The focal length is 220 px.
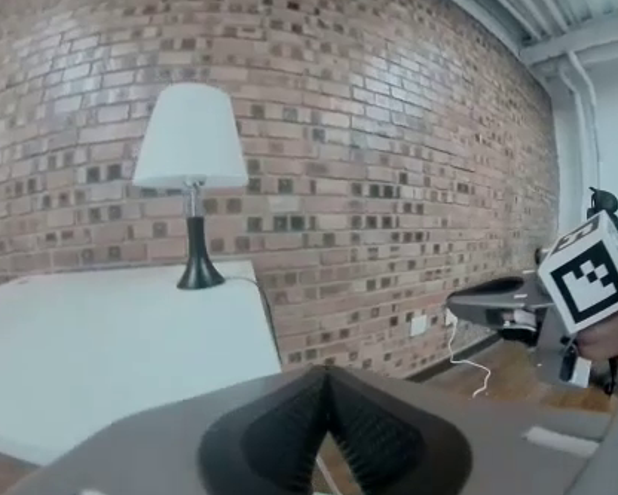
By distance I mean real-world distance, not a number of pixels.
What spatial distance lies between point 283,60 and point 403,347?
129.1 cm

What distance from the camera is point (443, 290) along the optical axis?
1.008 metres

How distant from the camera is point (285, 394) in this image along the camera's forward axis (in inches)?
2.93

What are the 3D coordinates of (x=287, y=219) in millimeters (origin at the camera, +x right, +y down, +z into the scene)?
(-71, -92, 726)

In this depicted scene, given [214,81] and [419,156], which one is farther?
[419,156]

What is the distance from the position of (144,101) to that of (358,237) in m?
0.848

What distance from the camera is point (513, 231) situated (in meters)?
1.212

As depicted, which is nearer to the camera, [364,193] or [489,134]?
[364,193]

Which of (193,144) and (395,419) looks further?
(193,144)

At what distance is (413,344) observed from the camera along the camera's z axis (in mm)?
982

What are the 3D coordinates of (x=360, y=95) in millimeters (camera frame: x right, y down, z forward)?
(187, -580, 750)

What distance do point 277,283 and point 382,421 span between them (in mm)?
691

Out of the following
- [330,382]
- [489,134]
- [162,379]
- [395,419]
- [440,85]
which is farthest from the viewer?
[489,134]

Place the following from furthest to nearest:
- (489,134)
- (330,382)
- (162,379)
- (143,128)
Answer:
(489,134), (143,128), (162,379), (330,382)

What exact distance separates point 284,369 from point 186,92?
86.7 cm

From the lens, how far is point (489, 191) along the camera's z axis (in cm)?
106.7

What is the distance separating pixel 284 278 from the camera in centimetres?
74.5

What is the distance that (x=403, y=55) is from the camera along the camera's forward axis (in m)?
0.786

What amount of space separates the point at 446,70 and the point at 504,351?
181.0cm

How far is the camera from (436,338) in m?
1.035

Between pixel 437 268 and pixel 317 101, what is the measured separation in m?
0.891

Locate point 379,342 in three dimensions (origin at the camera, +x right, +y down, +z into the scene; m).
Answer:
(0.310, 0.422, 0.910)

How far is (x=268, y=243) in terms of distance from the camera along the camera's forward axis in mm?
714
